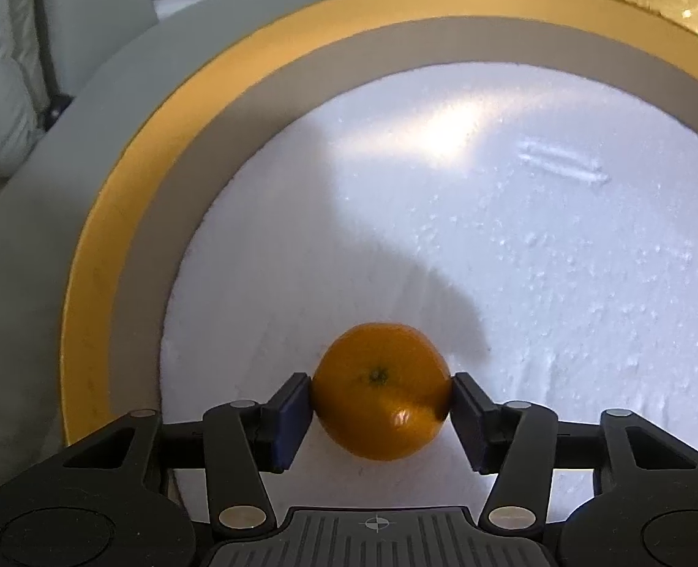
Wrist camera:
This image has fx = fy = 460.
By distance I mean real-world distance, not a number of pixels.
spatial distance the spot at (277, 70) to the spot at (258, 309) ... 13.0 cm
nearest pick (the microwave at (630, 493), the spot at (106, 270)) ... not found
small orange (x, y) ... (380, 390)
